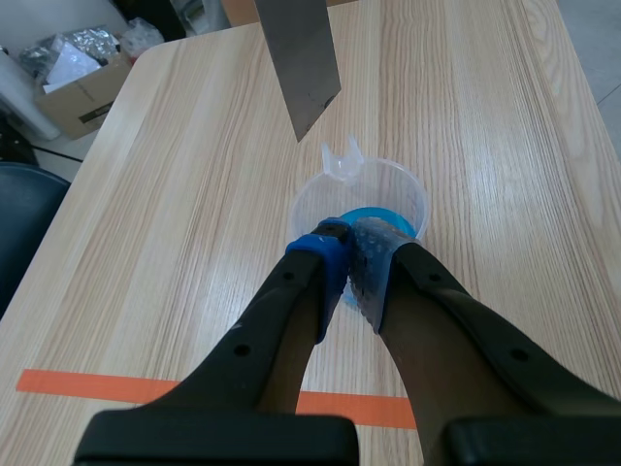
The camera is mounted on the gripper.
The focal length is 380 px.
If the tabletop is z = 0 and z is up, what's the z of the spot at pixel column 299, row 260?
8.1 in

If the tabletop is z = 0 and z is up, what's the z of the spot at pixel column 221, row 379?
9.0 in

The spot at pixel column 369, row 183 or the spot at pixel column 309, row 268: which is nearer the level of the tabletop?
the spot at pixel column 369, row 183

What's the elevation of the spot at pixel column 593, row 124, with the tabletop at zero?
0.0 in

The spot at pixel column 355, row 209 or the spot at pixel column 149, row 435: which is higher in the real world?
the spot at pixel column 149, row 435

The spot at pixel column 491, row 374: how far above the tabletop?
8.5 in

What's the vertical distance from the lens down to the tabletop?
11.4 in

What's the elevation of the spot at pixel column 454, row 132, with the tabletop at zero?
0.0 in

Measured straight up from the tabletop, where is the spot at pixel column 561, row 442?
9.2 in

